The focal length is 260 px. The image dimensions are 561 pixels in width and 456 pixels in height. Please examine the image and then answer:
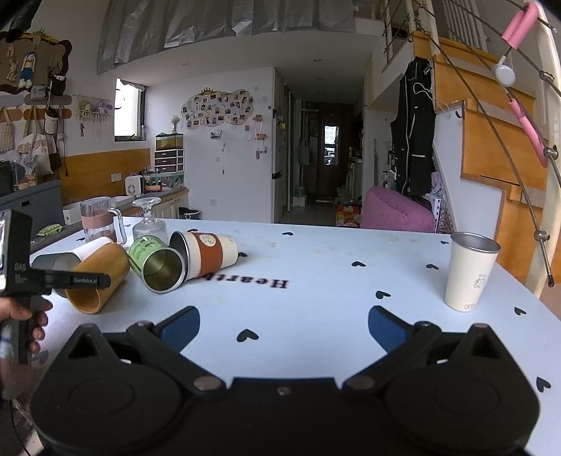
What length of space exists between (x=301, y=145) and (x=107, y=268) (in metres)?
4.185

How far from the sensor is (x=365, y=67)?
212.0cm

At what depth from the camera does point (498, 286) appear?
0.354 meters

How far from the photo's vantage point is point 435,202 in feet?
2.727

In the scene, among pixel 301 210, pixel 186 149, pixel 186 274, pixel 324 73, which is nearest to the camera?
pixel 186 274

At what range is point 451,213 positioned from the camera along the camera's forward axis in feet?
2.310

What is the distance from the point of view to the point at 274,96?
245.3 centimetres

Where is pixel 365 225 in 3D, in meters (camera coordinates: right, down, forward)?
(0.420, -0.097, 1.354)

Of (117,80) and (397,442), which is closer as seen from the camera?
(397,442)

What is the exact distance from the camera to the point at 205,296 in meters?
0.345

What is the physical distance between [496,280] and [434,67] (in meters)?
0.793

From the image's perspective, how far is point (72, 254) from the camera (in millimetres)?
305

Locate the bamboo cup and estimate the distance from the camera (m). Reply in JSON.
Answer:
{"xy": [112, 263], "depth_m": 0.321}

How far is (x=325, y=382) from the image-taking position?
0.056 m

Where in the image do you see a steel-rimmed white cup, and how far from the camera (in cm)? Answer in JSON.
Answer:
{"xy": [470, 274], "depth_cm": 27.6}

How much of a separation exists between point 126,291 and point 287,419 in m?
0.386

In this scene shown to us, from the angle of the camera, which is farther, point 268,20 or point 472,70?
point 268,20

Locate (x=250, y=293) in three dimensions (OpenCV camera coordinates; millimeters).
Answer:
(-52, 69, 360)

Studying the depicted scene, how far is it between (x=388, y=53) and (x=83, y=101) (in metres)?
2.551
